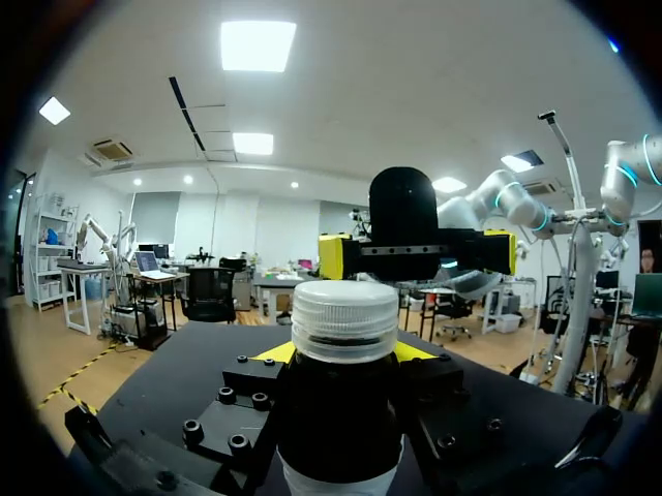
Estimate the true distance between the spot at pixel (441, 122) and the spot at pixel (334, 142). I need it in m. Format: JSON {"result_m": 1.08}
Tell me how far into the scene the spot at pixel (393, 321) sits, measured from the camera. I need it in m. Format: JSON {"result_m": 0.08}
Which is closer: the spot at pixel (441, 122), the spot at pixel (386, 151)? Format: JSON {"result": "spot at pixel (441, 122)"}
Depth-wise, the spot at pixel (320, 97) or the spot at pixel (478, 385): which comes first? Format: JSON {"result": "spot at pixel (478, 385)"}
